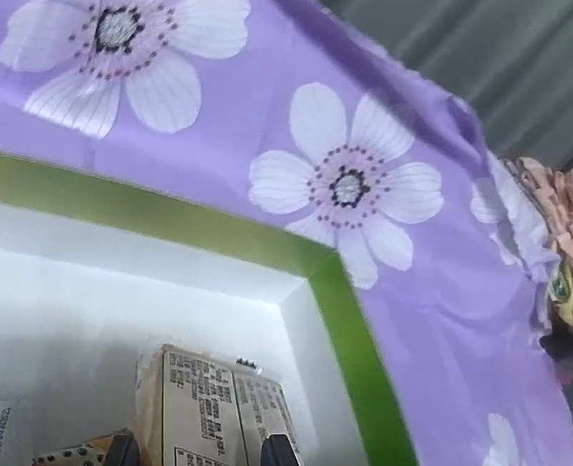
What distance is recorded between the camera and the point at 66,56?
34.0 centimetres

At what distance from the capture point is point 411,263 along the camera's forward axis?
537mm

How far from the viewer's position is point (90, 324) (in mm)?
222

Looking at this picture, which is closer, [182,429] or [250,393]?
[182,429]

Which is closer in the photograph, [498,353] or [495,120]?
[498,353]

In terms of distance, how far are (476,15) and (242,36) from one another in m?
0.793

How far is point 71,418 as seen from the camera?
17.8 centimetres

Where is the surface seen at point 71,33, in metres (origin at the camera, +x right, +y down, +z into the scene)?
(-0.175, -0.188, 0.326)

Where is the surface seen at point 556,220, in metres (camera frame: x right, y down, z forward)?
(0.481, -0.050, 0.675)

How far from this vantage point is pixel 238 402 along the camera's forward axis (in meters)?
0.134

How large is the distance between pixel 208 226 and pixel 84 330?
0.308ft

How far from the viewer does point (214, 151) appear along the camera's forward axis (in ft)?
1.440

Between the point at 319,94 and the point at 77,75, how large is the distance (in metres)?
0.243

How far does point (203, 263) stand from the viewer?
27.9 cm

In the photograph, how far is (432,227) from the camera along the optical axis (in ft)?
1.772

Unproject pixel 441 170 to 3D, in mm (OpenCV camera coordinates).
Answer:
(199, -86, 537)

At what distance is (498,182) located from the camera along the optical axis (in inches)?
21.80

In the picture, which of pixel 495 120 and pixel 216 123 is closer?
pixel 216 123

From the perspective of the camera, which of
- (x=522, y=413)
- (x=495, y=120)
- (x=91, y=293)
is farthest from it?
(x=495, y=120)

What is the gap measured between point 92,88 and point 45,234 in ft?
0.685

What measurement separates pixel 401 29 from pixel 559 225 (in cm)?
52.4

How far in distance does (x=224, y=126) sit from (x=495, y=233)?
39.6cm

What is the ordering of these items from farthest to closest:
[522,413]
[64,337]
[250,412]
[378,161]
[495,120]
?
[495,120], [522,413], [378,161], [64,337], [250,412]
